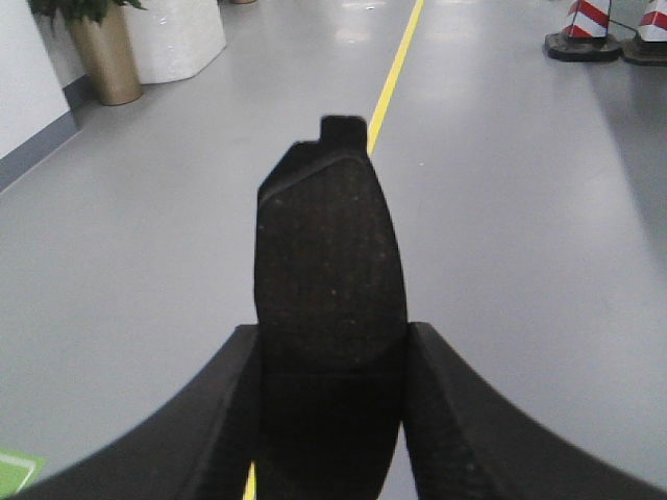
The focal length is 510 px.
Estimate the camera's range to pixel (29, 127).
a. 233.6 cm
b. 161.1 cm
a
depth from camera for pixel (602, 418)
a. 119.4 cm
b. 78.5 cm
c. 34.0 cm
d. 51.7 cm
a
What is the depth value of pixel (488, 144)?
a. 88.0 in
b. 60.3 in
a
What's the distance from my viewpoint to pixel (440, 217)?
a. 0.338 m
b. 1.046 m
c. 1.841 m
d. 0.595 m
c
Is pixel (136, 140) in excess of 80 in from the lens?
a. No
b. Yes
b
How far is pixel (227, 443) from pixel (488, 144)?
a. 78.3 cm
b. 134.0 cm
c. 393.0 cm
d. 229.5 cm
d
